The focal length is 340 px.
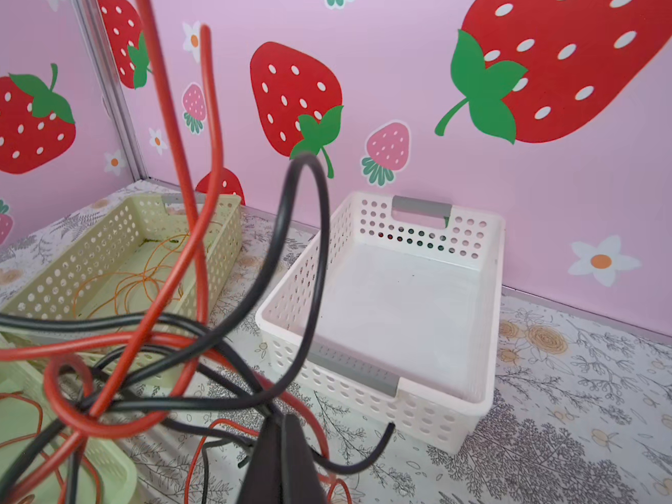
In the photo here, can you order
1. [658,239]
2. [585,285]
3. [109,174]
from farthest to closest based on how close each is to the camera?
[109,174]
[585,285]
[658,239]

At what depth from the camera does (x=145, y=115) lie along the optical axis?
28.51 inches

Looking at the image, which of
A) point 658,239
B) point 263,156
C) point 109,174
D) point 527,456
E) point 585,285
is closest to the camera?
point 527,456

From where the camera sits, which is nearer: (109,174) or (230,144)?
(230,144)

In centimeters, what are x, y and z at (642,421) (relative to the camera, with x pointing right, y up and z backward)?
(27.3, -14.4, -36.7)

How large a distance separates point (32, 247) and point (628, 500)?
848 millimetres

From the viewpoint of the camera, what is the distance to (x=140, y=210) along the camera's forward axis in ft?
1.800

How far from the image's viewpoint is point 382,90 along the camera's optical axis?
479 millimetres

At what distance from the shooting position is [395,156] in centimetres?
51.6

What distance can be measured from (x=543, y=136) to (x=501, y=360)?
0.240 meters

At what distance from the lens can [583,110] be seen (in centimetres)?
40.2

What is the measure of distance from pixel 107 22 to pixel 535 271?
0.884 metres

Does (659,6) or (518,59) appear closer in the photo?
(659,6)

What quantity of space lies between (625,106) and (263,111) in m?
0.464

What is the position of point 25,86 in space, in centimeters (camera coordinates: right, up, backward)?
(-60.4, 30.3, -57.0)

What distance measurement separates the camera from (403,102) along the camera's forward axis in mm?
475

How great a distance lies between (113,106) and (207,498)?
790 mm

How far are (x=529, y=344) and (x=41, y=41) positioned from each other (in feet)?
3.077

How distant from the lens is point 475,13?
1.300 feet

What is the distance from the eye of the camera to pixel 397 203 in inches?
20.68

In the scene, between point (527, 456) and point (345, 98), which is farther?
point (345, 98)

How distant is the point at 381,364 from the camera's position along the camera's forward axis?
0.396m

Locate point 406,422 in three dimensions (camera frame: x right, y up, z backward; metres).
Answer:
(0.059, -0.140, -0.323)
